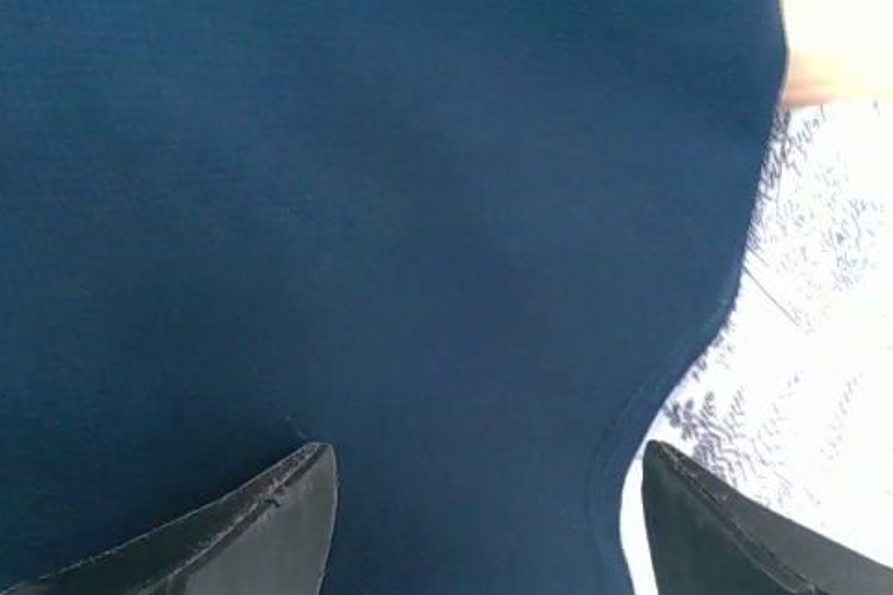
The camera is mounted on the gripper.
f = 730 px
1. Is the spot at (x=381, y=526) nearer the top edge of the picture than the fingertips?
no
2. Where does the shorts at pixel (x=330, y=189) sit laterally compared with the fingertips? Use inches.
1.3 inches to the left
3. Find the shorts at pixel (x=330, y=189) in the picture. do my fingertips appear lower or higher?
lower
